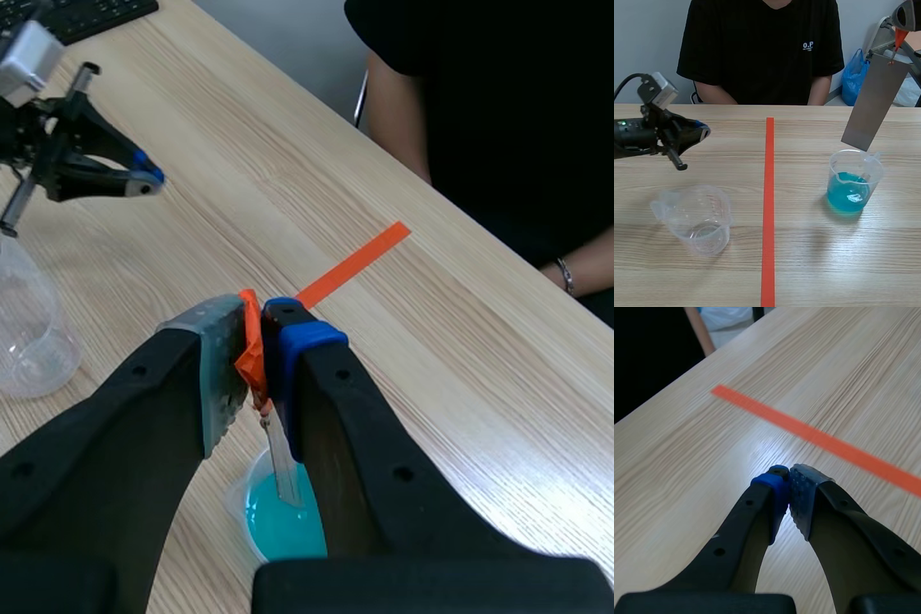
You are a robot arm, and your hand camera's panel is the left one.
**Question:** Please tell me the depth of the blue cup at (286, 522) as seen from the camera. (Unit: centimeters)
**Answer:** ~37.2 cm

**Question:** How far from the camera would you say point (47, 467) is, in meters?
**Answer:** ~0.064 m

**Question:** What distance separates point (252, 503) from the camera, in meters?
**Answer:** ~0.376 m

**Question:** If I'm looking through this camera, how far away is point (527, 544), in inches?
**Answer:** ~15.3 in

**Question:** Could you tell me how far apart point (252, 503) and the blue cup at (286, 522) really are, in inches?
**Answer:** ~1.1 in

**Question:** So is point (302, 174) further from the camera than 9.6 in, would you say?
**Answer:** Yes

